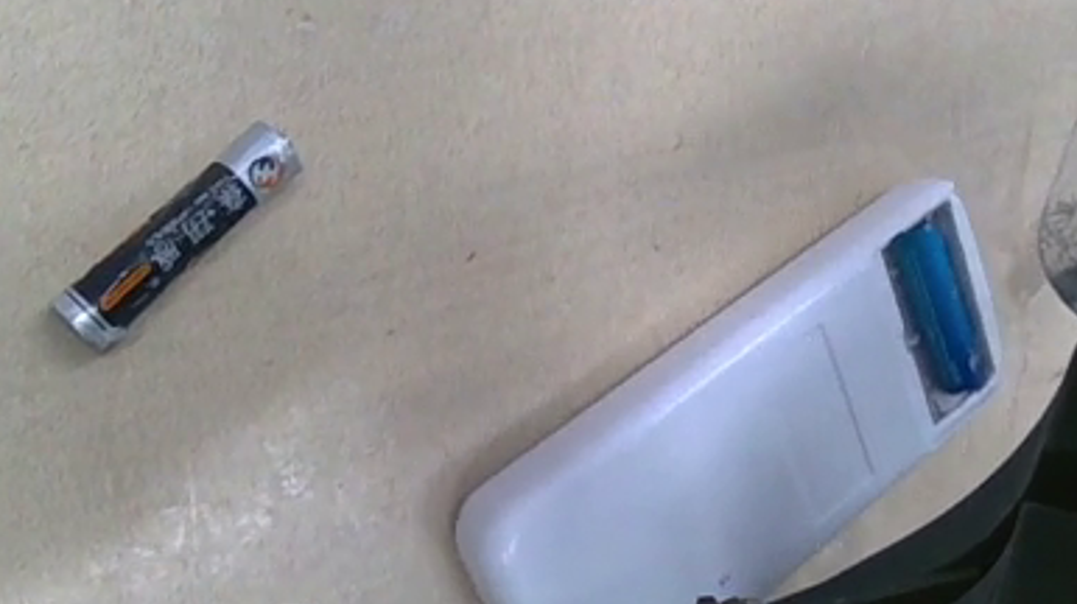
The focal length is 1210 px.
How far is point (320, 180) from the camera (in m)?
0.196
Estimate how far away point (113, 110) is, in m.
0.176
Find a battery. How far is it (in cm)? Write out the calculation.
Pixel: (258, 163)
Opposite edges: (74, 332), (285, 135)
Size in the image = √((285 − 74)² + (332 − 135)²) = 289 px
True size ≈ 4.2 cm
Distance from the camera = focal length × true size / size in the image = 1210 × 4.2 / 289 = 17.6 cm
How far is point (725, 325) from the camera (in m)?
0.234
